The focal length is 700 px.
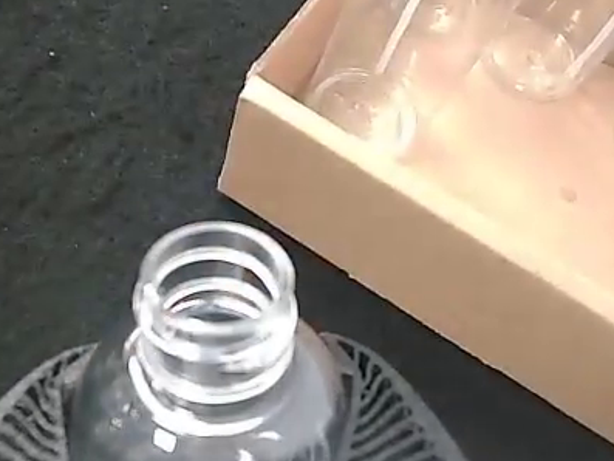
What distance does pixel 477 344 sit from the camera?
213 millimetres

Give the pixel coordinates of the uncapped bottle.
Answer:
[214,299]

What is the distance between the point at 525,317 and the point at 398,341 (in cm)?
3.8

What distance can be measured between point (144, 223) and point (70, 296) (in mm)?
30

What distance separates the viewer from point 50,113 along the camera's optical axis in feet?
0.685

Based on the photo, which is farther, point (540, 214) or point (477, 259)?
point (540, 214)

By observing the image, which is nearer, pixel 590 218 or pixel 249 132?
pixel 249 132

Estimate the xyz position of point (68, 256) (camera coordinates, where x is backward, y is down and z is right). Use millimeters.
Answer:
(-194, 7, -67)

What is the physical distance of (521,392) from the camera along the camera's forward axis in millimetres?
219

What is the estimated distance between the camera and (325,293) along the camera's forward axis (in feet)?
0.693

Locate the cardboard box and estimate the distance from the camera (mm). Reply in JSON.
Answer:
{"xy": [452, 282], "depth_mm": 194}

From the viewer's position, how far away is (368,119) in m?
0.232

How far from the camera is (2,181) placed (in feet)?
0.646

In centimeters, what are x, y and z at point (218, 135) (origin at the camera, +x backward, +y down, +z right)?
(-22.0, -3.0, -2.8)

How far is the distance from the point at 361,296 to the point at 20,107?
11.8 cm

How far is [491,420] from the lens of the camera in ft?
0.697

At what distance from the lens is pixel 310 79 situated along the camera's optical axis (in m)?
0.229
